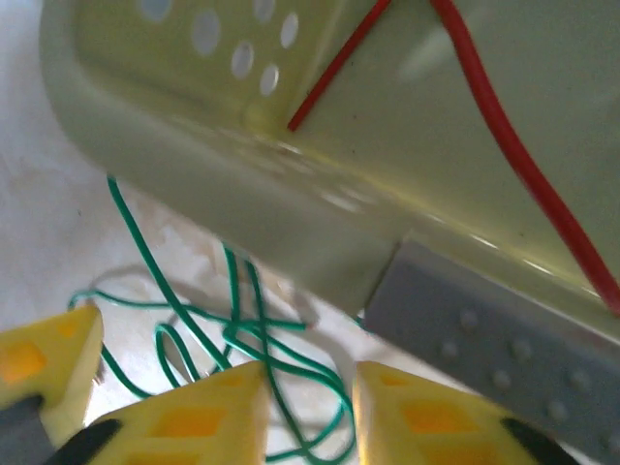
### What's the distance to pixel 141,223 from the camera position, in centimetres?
Looks like 15.8 cm.

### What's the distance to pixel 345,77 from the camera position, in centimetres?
Looks like 12.6 cm.

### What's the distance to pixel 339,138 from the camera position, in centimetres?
Looks like 12.9 cm.

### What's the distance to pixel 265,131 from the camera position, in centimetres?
Looks like 11.9 cm.

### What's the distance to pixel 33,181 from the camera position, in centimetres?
Looks like 17.5 cm.

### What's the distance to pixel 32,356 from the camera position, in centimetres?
Looks like 9.0 cm.

